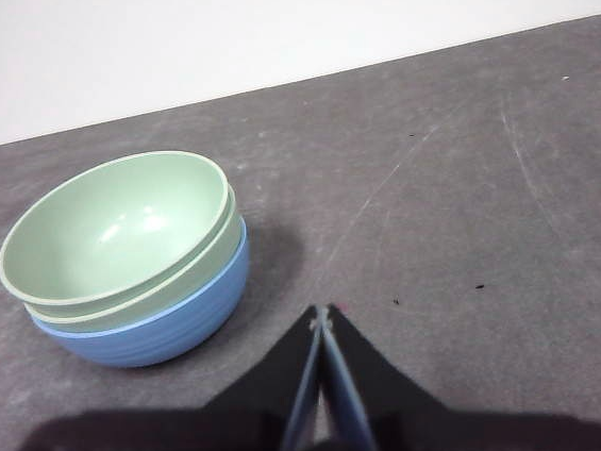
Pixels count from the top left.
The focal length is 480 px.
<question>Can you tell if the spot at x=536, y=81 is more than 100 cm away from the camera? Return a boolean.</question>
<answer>false</answer>
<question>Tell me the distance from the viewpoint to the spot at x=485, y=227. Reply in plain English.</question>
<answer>I'd estimate 34.8 cm.</answer>
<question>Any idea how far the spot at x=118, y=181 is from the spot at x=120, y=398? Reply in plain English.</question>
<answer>~14.9 cm</answer>
